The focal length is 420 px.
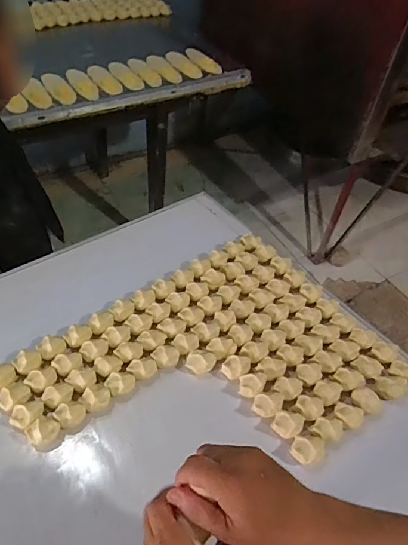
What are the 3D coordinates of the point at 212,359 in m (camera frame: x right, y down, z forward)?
(0.014, 0.149, 0.718)

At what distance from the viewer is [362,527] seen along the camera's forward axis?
36.0cm

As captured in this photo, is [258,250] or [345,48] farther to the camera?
[345,48]

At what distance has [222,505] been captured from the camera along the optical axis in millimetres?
359

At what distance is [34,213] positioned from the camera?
1094 millimetres

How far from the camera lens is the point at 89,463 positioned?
0.600 metres

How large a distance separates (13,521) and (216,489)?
36.4 centimetres

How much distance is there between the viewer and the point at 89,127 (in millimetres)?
2248

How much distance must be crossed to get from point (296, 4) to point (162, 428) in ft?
6.351

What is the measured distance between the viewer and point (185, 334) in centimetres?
73.9

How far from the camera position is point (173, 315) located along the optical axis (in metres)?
0.793

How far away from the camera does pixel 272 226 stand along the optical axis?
227.8 cm

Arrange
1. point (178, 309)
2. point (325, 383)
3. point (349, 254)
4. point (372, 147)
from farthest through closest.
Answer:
point (349, 254) > point (372, 147) > point (178, 309) > point (325, 383)

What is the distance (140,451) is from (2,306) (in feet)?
1.311

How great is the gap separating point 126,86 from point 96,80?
0.096 m

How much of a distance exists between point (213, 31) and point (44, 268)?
1991 millimetres

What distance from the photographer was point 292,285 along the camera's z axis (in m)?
0.846

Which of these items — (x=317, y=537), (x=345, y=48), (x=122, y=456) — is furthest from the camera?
(x=345, y=48)

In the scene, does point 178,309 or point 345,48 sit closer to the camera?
point 178,309

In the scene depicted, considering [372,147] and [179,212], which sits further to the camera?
[372,147]

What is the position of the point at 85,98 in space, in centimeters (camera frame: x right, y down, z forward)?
(-36.8, -53.7, 135.0)

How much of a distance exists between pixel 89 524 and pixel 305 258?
177.3cm

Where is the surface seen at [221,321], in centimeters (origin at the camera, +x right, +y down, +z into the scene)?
(3.2, 8.8, 76.2)
